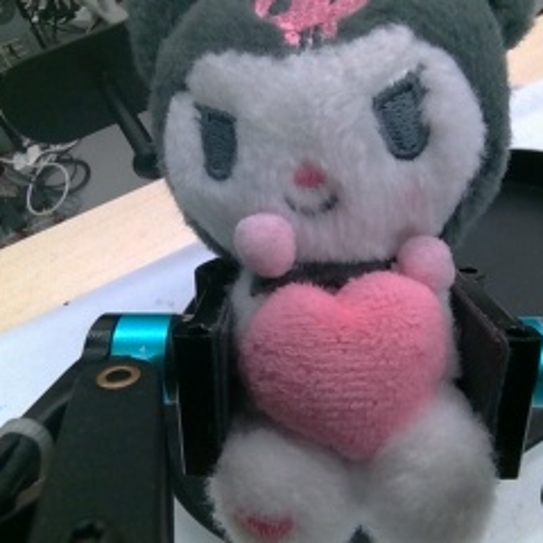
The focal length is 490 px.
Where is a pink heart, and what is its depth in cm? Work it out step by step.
Position in the image: (329, 392)
Edges: (303, 435), (384, 273)
Span in the image = sqrt((384 - 303)^2 + (435 - 273)^2) = 181 px
Real span ≈ 2.6 cm
Distance from the camera = focal length * real span / span in the image = 490 * 2.6 / 181 = 7.0 cm
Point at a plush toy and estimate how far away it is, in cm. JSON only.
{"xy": [329, 100], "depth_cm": 5.8}
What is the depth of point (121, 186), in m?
1.234
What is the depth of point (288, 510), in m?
0.068
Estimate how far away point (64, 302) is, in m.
0.326
